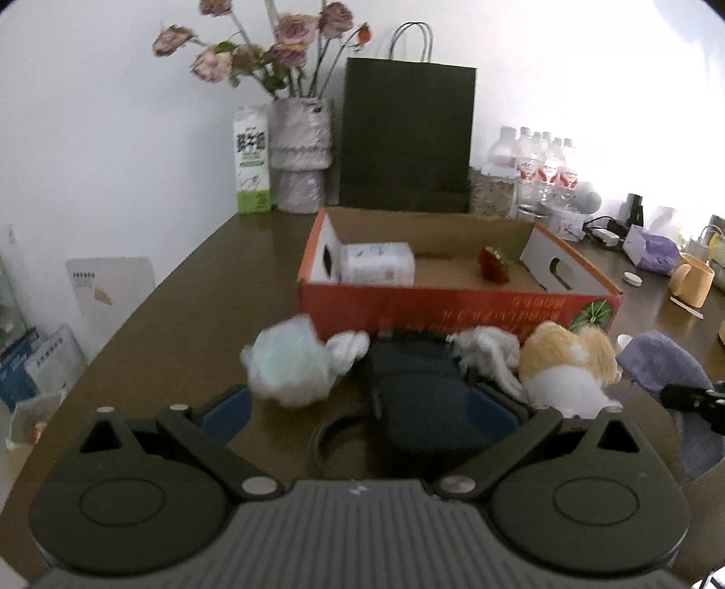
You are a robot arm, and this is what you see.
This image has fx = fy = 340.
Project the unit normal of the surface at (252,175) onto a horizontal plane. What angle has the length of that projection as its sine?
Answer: 89 degrees
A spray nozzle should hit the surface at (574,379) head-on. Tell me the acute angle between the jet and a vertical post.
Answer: 5 degrees
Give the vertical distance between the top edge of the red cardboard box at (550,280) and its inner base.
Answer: 0.069 m
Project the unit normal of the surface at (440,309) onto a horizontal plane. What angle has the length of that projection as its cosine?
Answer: 2 degrees
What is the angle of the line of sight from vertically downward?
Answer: 60 degrees
